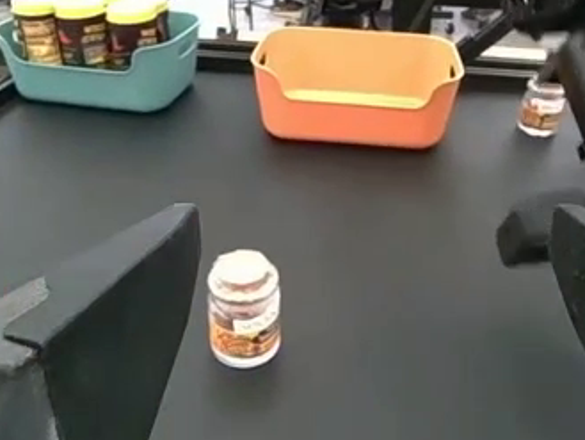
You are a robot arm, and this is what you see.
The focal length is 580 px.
The physical width of the tan-lidded spice jar near (242, 282) comes out to 3.9 cm.
Taking its longest dimension, the tan-lidded spice jar near (242, 282) measures about 6.6 cm.
